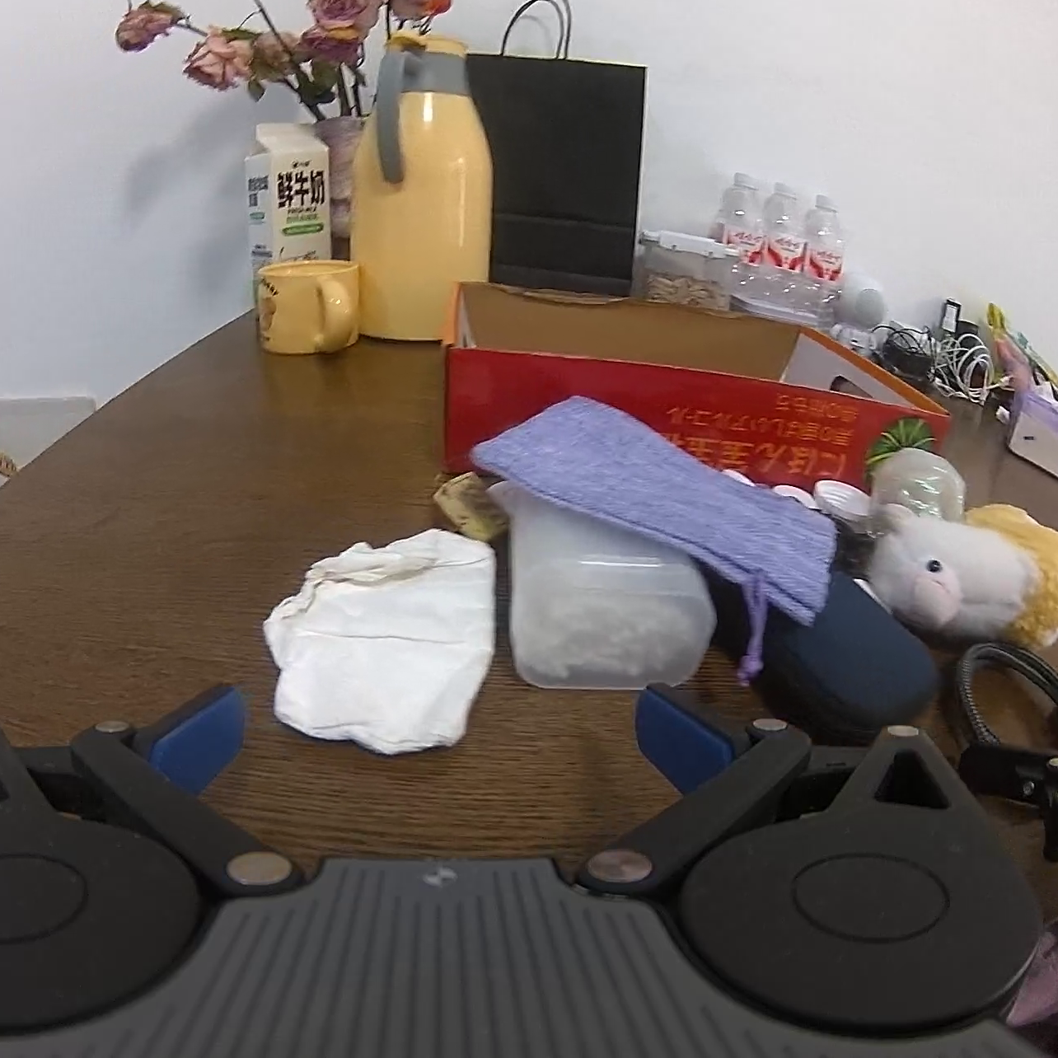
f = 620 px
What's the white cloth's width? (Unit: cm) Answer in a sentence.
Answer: That'd be about 8.0 cm.
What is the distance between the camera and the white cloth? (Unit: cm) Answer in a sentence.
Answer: It's about 20.8 cm away.
